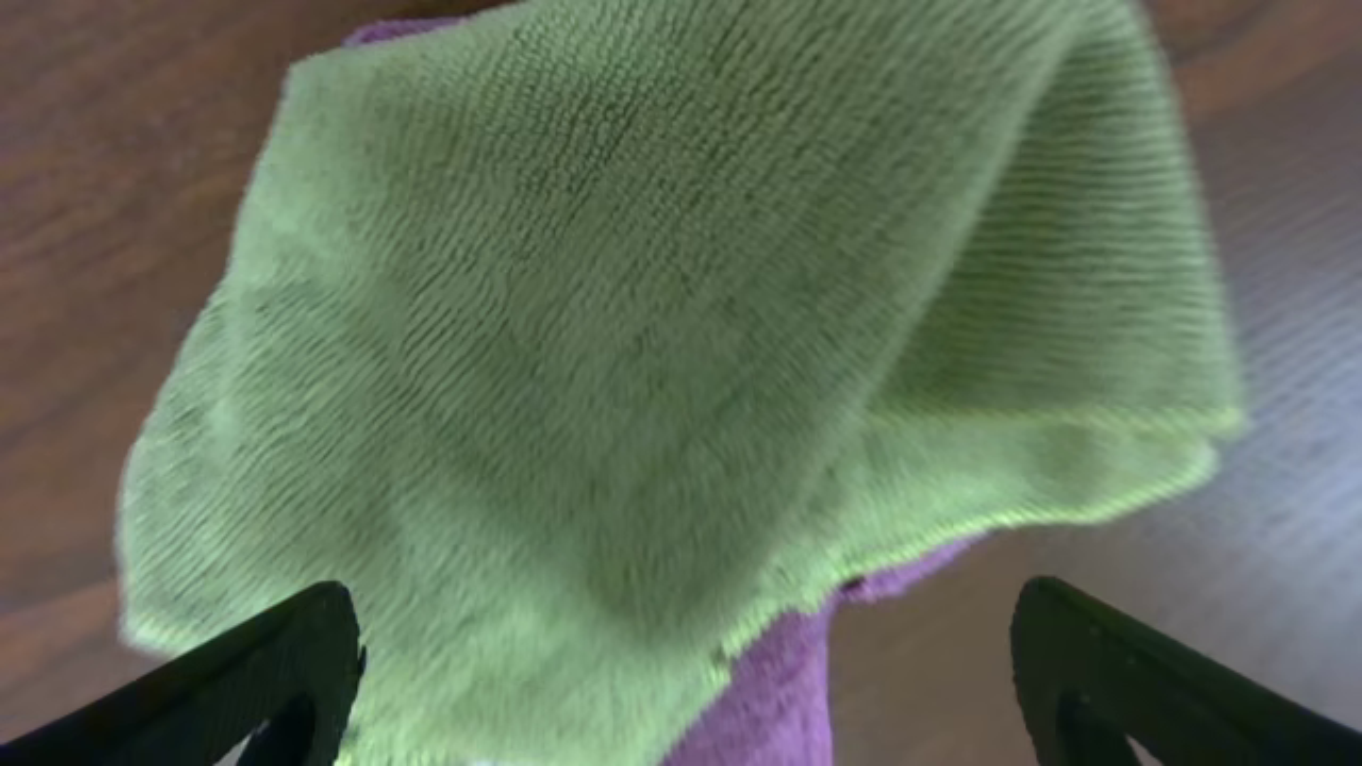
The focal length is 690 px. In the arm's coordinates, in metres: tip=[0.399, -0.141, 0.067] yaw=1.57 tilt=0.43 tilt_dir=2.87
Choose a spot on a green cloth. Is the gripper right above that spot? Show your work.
Green cloth: pixel (716, 309)
Spot straight below the gripper: (666, 611)
Error right in the picture ≈ 0.006 m
Error up in the picture ≈ 0.045 m
Picture right, in the arm's axes = (cos(yaw), sin(yaw)) = (cos(1.57), sin(1.57)) = (0.001, 1.000)
Picture up, in the arm's axes = (-sin(yaw), cos(yaw)) = (-1.000, 0.001)
Move = error right * picture right + error up * picture up = 0.006 * (0.001, 1.000) + 0.045 * (-1.000, 0.001) = (-0.045, 0.006) m
Target = tip + move = (0.399, -0.141) + (-0.045, 0.006) = (0.354, -0.135) m
Distance to move = sqrt((-0.045)^2 + 0.006^2) = 0.045 m
Lined up (within 0.02 m)? 0.045 >= 0.02, so no
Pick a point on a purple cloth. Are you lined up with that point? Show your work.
Purple cloth: pixel (762, 726)
Spot straight below the gripper: (666, 611)
Error right in the picture ≈ 0.027 m
Error up in the picture ≈ -0.043 m
Picture right, in the arm's axes = (cos(yaw), sin(yaw)) = (cos(1.57), sin(1.57)) = (0.001, 1.000)
Picture up, in the arm's axes = (-sin(yaw), cos(yaw)) = (-1.000, 0.001)
Move = error right * picture right + error up * picture up = 0.027 * (0.001, 1.000) + (-0.043) * (-1.000, 0.001) = (0.043, 0.027) m
Target = tip + move = (0.399, -0.141) + (0.043, 0.027) = (0.442, -0.114) m
Distance to move = sqrt(0.043^2 + 0.027^2) = 0.051 m
Lined up (within 0.02 m)? 0.051 >= 0.02, so no
